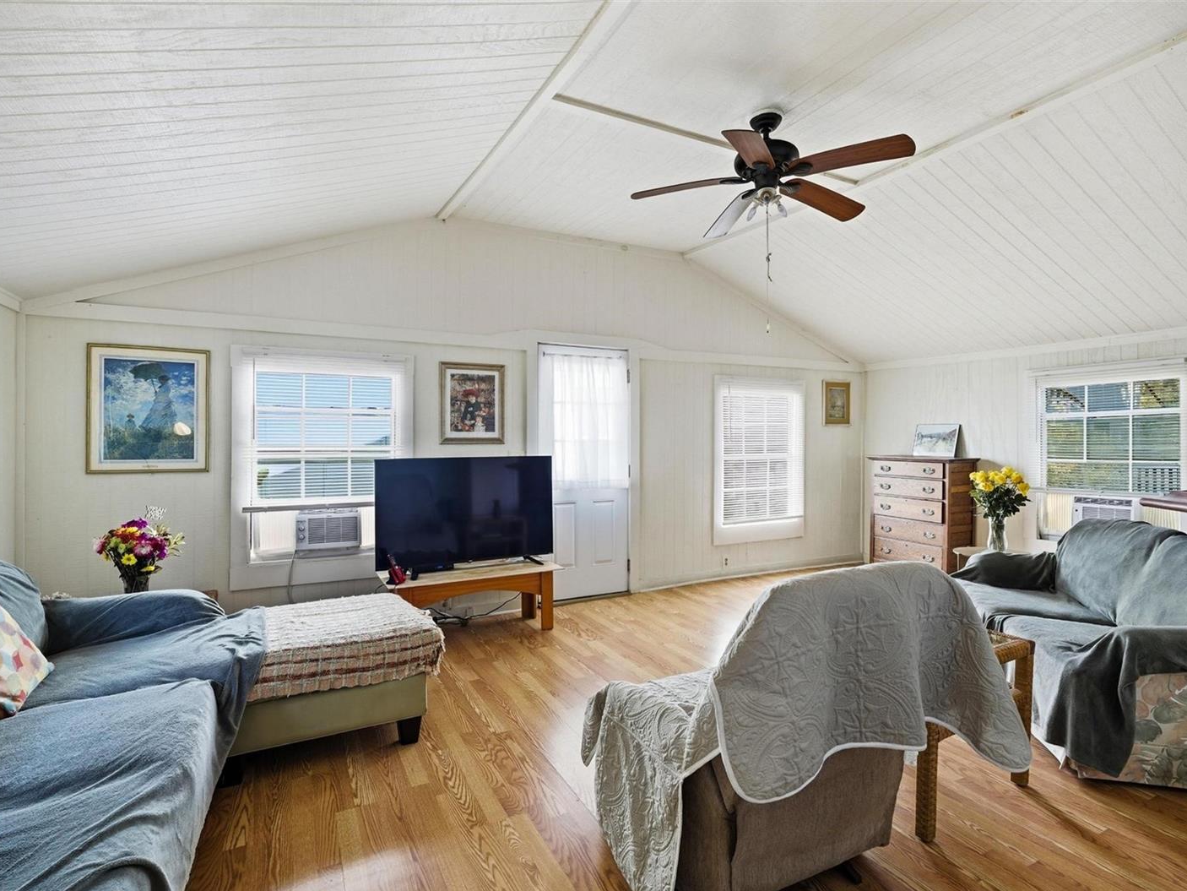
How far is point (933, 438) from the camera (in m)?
5.555
